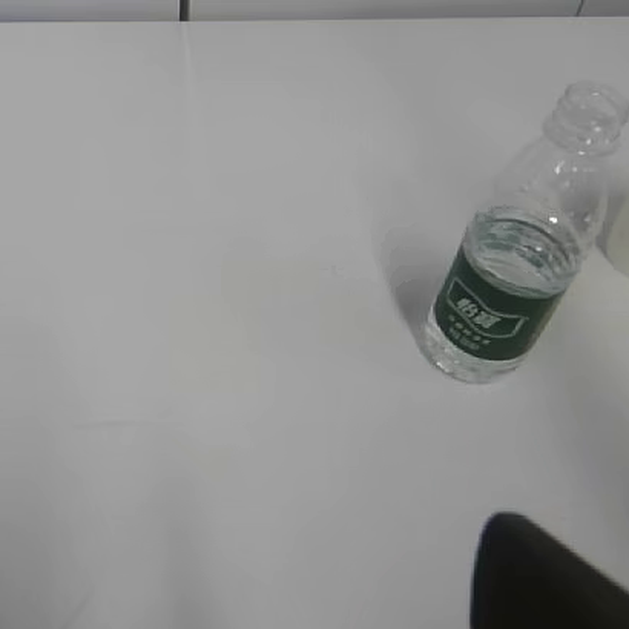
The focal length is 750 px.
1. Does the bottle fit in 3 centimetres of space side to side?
no
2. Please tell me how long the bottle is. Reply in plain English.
End to end, the bottle spans about 16.2 centimetres.
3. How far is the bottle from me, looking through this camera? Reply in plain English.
From the viewpoint of this photo, the bottle is 37.3 centimetres away.
